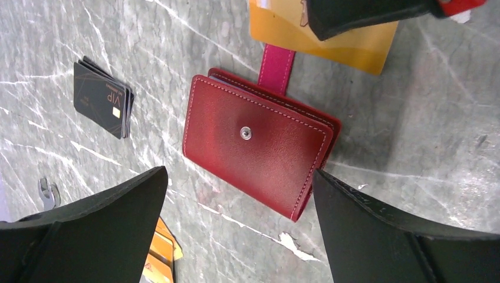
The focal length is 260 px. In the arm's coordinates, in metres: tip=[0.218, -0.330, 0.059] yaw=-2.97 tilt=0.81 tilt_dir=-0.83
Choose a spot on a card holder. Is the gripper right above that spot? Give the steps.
Card holder: pixel (259, 138)
Going straight down, the gripper lands at: (260, 160)
Error right in the picture ~ 0.000 m
Error up in the picture ~ 0.015 m
Picture right, in the arm's axes = (cos(yaw), sin(yaw)) = (cos(-2.97), sin(-2.97)) = (-0.985, -0.171)
Picture up, in the arm's axes = (-sin(yaw), cos(yaw)) = (0.171, -0.985)
Move = error right * picture right + error up * picture up = 0.000 * (-0.985, -0.171) + 0.015 * (0.171, -0.985) = (0.003, -0.015) m
Target = tip + move = (0.218, -0.330) + (0.003, -0.015) = (0.221, -0.345) m
Distance to move = sqrt(0.003**2 + (-0.015)**2) = 0.015 m
Lined up (within 0.02 m)? 0.015 < 0.02, so yes
